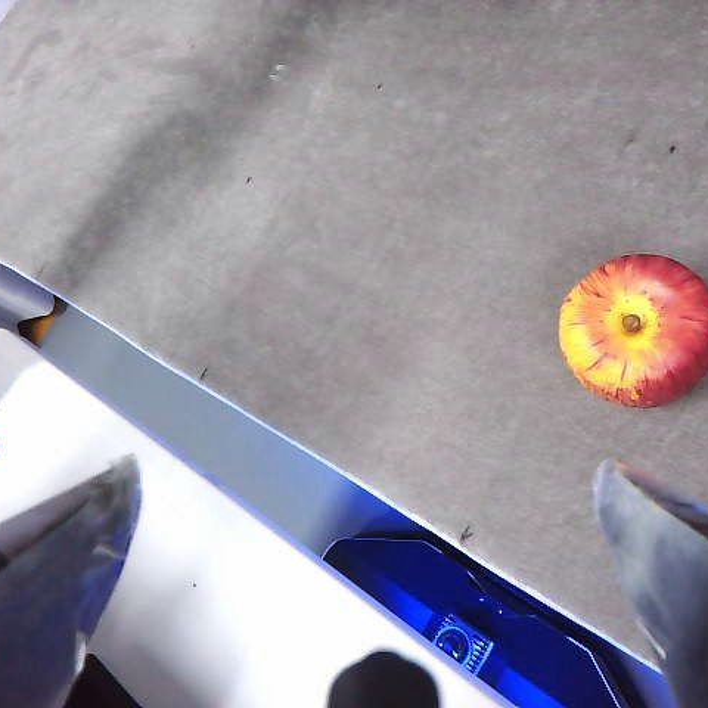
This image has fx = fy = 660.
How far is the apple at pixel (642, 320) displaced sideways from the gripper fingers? Estimate: 12.1 centimeters to the right.
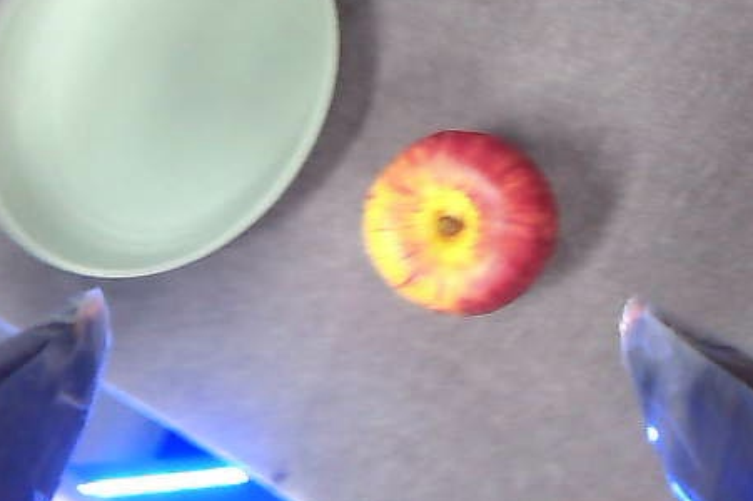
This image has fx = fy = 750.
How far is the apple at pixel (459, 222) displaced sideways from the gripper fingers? Estimate: 3.2 centimeters to the right.
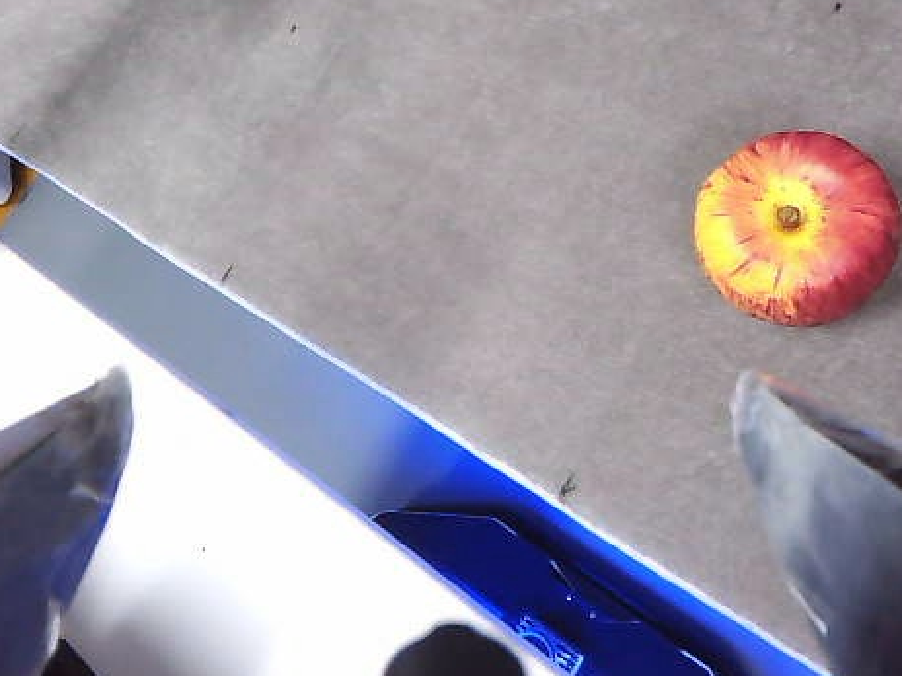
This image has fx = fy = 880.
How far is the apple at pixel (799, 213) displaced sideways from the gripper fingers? Estimate: 12.7 centimeters to the right.
